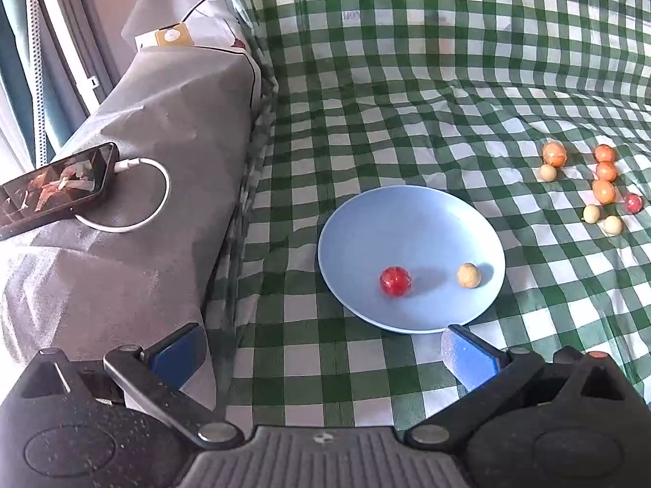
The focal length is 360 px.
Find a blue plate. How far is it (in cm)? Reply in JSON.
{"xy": [422, 229], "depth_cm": 41.0}
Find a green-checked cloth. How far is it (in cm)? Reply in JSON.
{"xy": [422, 49], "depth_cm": 60.9}
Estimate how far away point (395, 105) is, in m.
0.594
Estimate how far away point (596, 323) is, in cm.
30.4
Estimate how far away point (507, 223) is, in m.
0.415
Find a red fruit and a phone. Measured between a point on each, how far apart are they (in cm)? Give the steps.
Red fruit: at (394, 280), depth ≈ 34.1 cm
Phone: at (59, 190), depth ≈ 24.4 cm
Difference across the image ≈ 30.1 cm
Depth difference = 34.1 - 24.4 = 9.7 cm
Distance = √(difference across the image² + depth difference²) = √(30.1² + 9.7²) = 31.6 cm
